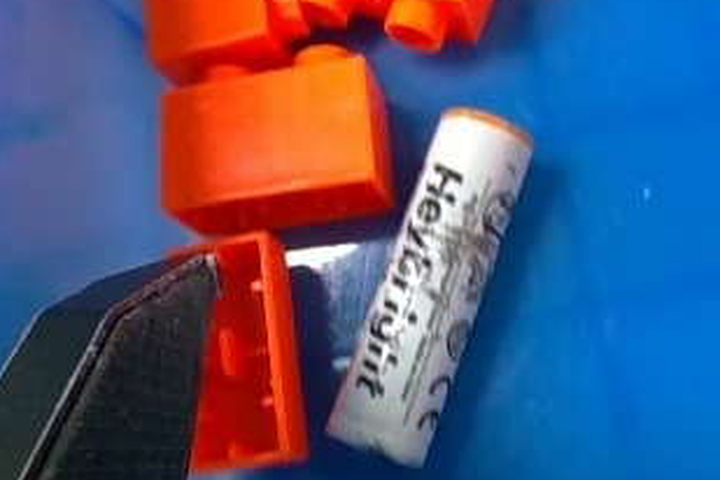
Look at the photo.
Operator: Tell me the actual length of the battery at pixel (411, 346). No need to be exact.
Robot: That's around 5 cm.
